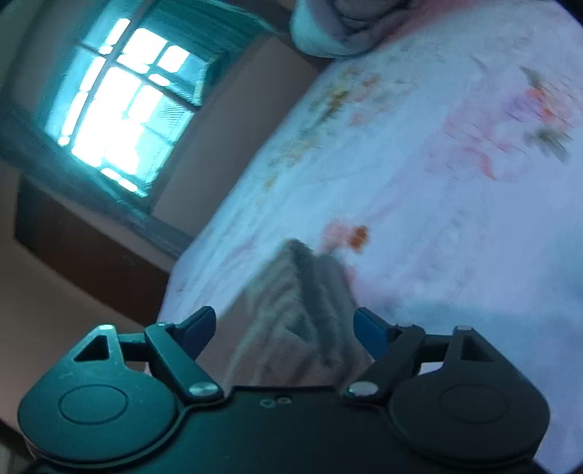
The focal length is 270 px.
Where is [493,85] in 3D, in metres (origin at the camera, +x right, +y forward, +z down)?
(0.224, 0.191, -0.177)

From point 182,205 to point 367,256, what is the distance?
185.0 cm

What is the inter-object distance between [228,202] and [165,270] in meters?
1.241

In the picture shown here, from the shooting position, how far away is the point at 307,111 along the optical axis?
86.8cm

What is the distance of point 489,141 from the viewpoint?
0.585 ft

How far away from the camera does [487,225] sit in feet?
0.507

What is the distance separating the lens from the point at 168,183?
5.827 ft

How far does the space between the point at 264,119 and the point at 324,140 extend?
126.7 cm

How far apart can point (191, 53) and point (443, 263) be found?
2041mm

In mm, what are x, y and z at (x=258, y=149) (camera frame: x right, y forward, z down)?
(-191, 1717, -653)

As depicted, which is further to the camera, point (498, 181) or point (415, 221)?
point (415, 221)

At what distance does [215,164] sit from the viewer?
1743mm

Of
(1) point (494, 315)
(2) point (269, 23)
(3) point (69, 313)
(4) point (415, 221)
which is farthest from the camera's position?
(3) point (69, 313)

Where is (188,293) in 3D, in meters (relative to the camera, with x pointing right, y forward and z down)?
(-0.362, 0.945, 0.166)

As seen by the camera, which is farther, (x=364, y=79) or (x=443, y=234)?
(x=364, y=79)

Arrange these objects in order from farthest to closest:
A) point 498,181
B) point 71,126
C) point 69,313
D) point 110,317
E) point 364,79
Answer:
point 110,317 > point 69,313 > point 71,126 > point 364,79 > point 498,181

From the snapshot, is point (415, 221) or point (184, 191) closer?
point (415, 221)

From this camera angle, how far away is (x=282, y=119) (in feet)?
5.349

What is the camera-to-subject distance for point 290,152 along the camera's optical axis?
28.54 inches

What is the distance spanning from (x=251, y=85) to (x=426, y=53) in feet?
4.685

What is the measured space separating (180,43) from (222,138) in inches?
32.49

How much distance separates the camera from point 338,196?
1.193 ft

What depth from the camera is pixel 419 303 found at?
0.177m
